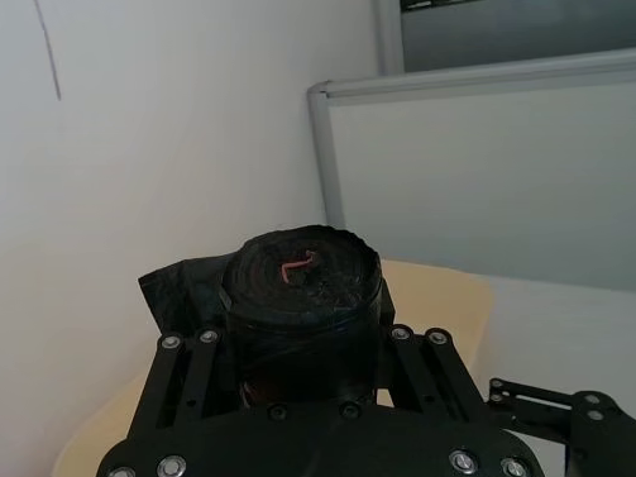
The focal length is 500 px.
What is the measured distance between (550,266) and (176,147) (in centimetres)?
53.4

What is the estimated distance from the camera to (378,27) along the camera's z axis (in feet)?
3.104

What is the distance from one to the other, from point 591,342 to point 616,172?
22.6 cm

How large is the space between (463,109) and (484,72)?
0.053 m

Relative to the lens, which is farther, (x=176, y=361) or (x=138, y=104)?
(x=138, y=104)

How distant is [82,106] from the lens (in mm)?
423

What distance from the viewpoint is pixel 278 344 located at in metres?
0.130

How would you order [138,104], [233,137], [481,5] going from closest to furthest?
[138,104], [233,137], [481,5]

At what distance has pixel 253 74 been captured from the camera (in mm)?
634

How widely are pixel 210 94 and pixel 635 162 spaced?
1.673ft

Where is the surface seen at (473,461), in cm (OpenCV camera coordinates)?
(3.2, 4.6, 10.2)

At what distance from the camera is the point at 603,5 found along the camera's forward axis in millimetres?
817

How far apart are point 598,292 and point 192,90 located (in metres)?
0.536

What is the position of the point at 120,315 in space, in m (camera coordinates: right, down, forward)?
(-0.197, 0.077, 0.483)

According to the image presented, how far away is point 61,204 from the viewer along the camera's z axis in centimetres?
41.5

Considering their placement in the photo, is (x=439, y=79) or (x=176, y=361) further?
(x=439, y=79)

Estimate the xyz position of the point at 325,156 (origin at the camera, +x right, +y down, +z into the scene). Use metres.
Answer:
(0.011, -0.130, 0.804)

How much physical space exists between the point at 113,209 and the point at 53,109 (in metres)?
0.104

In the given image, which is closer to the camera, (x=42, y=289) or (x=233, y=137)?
(x=42, y=289)

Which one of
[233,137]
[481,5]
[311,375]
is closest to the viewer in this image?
[311,375]

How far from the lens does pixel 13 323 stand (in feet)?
1.265

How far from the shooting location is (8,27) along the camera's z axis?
36.1 centimetres

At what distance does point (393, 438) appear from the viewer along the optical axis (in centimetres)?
10.6
